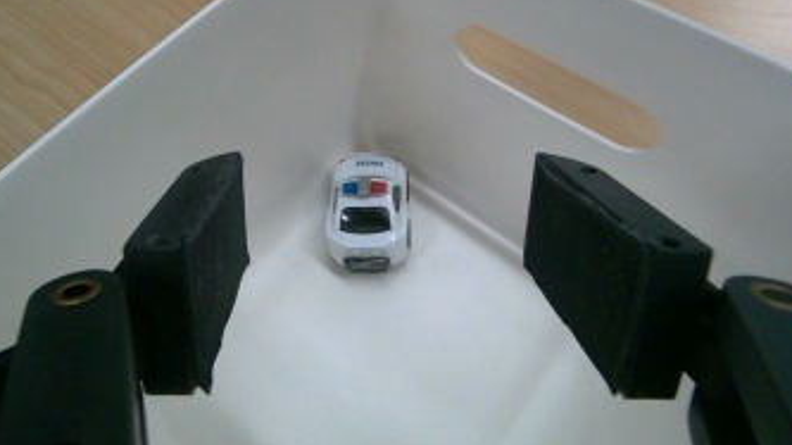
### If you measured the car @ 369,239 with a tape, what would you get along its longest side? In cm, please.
6.0

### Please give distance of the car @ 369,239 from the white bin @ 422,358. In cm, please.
6.1

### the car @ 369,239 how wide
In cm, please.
3.8

